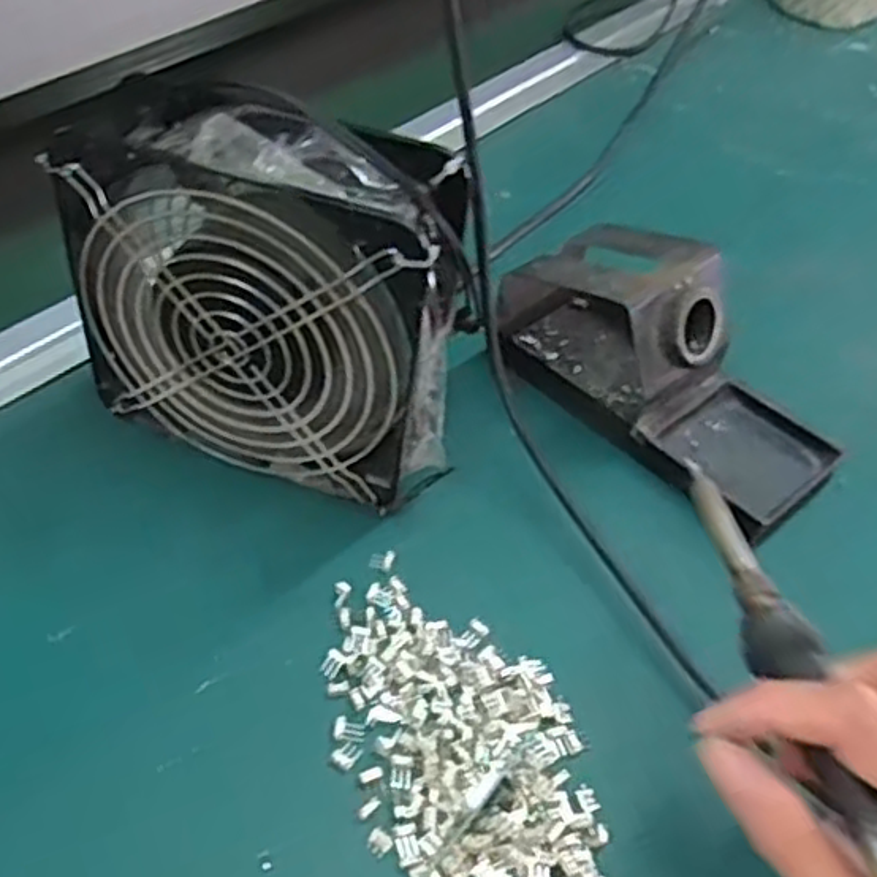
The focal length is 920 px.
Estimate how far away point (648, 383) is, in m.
0.390
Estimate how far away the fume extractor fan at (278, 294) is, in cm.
37.6
